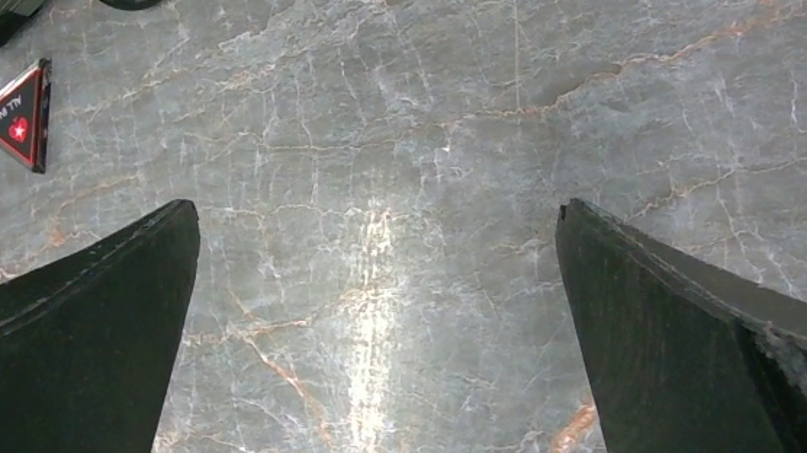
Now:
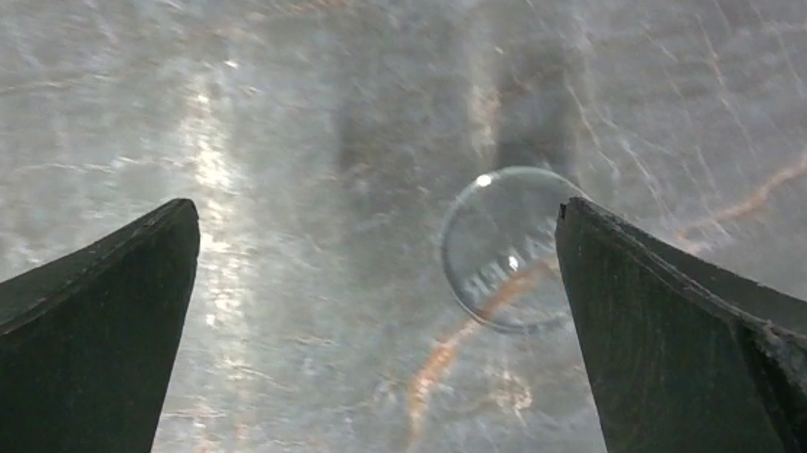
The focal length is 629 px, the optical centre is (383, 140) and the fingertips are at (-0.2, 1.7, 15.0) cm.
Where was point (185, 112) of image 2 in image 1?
[407, 180]
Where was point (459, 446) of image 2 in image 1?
out of view
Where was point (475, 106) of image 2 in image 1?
[636, 205]
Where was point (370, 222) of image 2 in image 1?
[537, 288]
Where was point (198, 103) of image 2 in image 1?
[417, 175]
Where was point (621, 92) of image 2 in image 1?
[769, 210]
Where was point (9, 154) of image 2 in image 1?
[276, 194]
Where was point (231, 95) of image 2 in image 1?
[442, 172]
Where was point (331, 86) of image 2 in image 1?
[520, 175]
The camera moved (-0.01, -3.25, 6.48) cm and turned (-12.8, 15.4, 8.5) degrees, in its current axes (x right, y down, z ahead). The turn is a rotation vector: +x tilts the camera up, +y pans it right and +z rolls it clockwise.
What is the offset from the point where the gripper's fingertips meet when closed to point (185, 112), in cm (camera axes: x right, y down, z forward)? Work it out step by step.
Match in image 1: (407, 180)
Lens distortion: small
With the camera's turn undone = (407, 180) rotated by (12.8, -15.4, -8.5) degrees = (230, 46)
Parallax in y = 46 - 112 = -66 px
Pixels from centre = 46 - 140 = -94 px
Depth = (focal length × move down - pixels from centre × move ahead) / parallax = (629 × (-3.25) - (-94) × 6.48) / (-66) = (-2044.25 - (-609.12)) / (-66) = -1435.13 / (-66) = 21.7 cm
Right of the camera = (x - centre x) × depth / focal length = (185 - 383) × 21.7 / 629 = -6.8 cm
Down from the camera = (y - centre y) × depth / focal length = (112 - 140) × 21.7 / 629 = -1.0 cm
From the fingertips = (right, down, depth) - fingertips = (-6.8, -1.0, 21.7) - (-0.2, 1.7, 15.0) = (-6.6, -2.7, 6.7) cm
If I closed now, would that point be between the fingertips? no
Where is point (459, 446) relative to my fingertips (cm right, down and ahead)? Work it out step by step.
Match in image 1: out of view, so can't triangulate
Depth by eye ≈ 22.8 cm
Right of the camera = (x - centre x) × depth / focal length = (459 - 383) × 22.8 / 629 = 2.8 cm
Down from the camera = (y - centre y) × depth / focal length = (446 - 140) × 22.8 / 629 = 11.1 cm
From the fingertips = (right, down, depth) - fingertips = (2.8, 11.1, 22.8) - (-0.2, 1.7, 15.0) = (3.0, 9.4, 7.8) cm
If I closed now, would that point be between the fingertips? no
